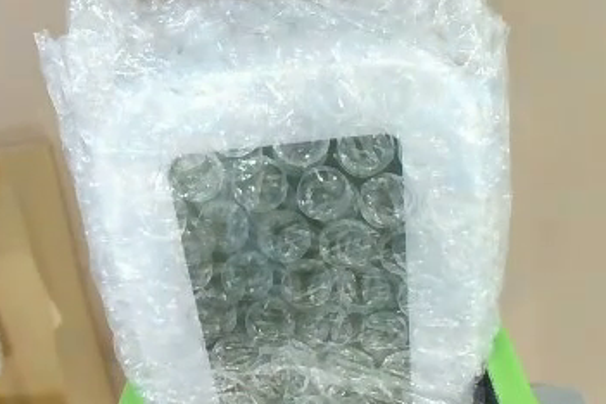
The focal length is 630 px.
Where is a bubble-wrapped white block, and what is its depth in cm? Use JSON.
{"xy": [227, 118], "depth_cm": 10.2}
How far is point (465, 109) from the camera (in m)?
0.10
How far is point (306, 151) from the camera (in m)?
0.10
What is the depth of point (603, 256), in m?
0.49
